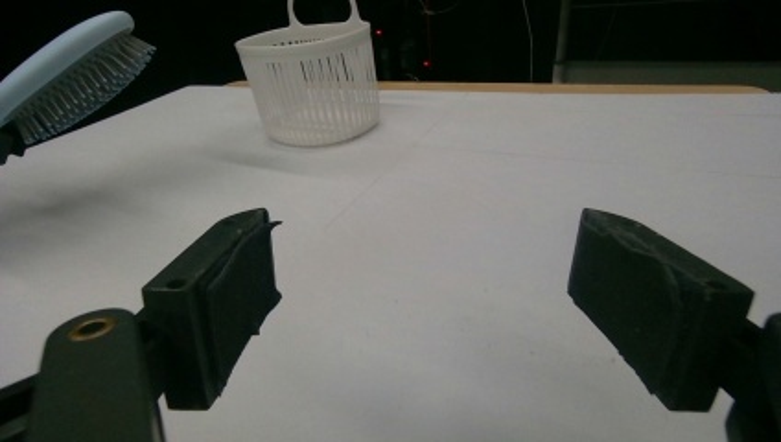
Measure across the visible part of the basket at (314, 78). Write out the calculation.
True size ≈ 11.4 cm
Edges: (250, 81), (372, 63)
Size in the image = √((372 − 250)² + (81 − 63)²) = 123 px
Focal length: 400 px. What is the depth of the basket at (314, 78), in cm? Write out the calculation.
Distance from the camera = focal length × true size ÷ size in the image = 400 × 11.4 ÷ 123 = 37.1 cm
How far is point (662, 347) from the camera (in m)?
0.073
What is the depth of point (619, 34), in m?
1.386
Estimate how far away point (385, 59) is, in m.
1.967
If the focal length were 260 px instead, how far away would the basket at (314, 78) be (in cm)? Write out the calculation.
Distance from the camera = focal length × true size ÷ size in the image = 260 × 11.4 ÷ 123 = 24.1 cm
